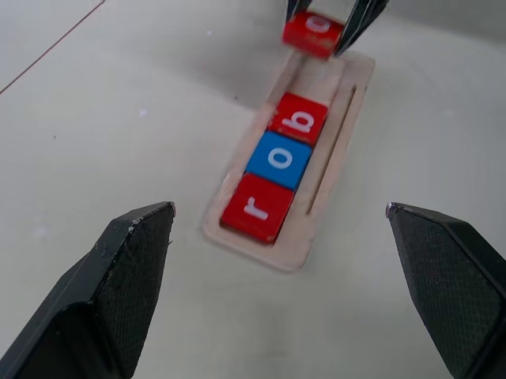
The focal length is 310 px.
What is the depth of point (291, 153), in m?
0.186
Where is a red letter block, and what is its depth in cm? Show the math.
Position in the image: (299, 118)
Edge pixels: (276, 109), (321, 127)
Apparent size = sqrt((321 - 276)**2 + (127 - 109)**2) = 48 px
Actual size ~ 3.1 cm
Depth = focal length * actual size / apparent size = 310 * 3.1 / 48 = 20.0 cm
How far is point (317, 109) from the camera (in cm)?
20.1
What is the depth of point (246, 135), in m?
0.203
